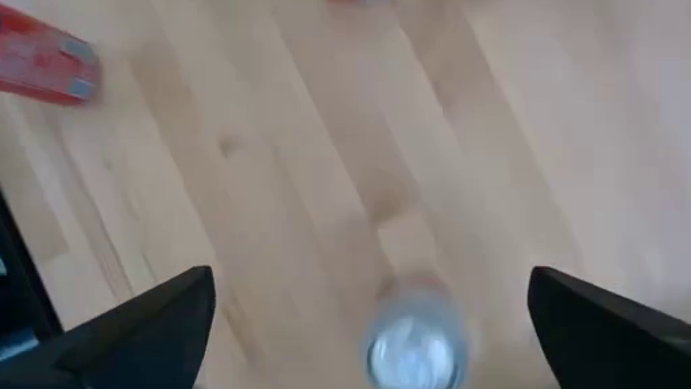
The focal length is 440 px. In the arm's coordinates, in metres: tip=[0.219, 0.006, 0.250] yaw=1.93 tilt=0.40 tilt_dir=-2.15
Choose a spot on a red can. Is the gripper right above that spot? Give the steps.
Red can: at (3, 56)
Going straight down, the gripper lands at: (423, 226)
Offset right in the picture ≈ -0.297 m
Offset up in the picture ≈ 0.126 m
Picture right, in the arm's axes = (cos(yaw), sin(yaw)) = (cos(1.93), sin(1.93)) = (-0.352, 0.936)
Picture up, in the arm's axes = (-sin(yaw), cos(yaw)) = (-0.936, -0.352)
Move = offset right * picture right + offset up * picture up = -0.297 * (-0.352, 0.936) + 0.126 * (-0.936, -0.352) = (-0.013, -0.322) m
New position = tip + move = (0.219, 0.006) + (-0.013, -0.322) = (0.206, -0.316) m
Length of the move = sqrt((-0.013)^2 + (-0.322)^2) = 0.322 m
Lined up (within 0.02 m)? 0.322 >= 0.02, so no
